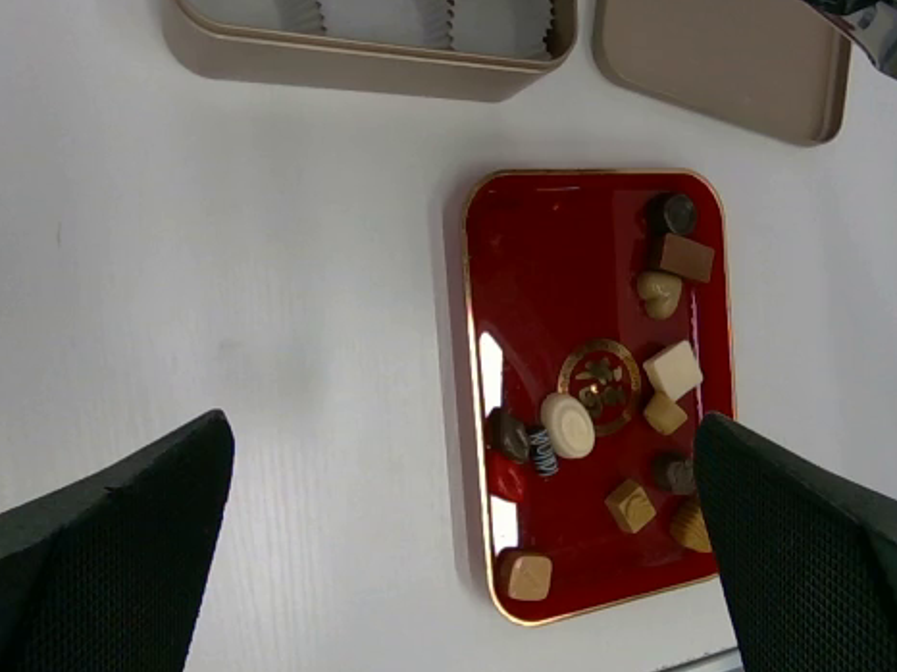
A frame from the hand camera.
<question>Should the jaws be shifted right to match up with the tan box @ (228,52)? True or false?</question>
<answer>false</answer>
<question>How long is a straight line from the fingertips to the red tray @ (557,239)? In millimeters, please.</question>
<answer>~282 millimeters</answer>
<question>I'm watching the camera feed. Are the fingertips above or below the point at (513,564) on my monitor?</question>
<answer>above</answer>
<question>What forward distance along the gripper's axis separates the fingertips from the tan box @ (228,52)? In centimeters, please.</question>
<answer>~21.6 centimeters</answer>
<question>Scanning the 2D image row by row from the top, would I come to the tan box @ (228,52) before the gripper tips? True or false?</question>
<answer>true</answer>
